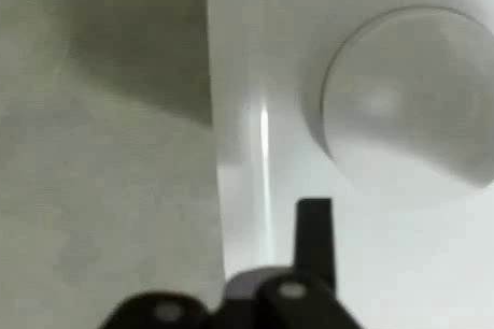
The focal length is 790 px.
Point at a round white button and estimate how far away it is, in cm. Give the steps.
Position in the image: (421, 86)
Edge pixels: (424, 8), (424, 203)
Size in the image = 203 - 8 = 195 px
Real size ≈ 5.1 cm
Distance = focal length × real size / size in the image = 790 × 5.1 / 195 = 20.7 cm
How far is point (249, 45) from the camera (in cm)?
20.6
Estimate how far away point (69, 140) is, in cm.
37.2
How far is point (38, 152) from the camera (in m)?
0.37
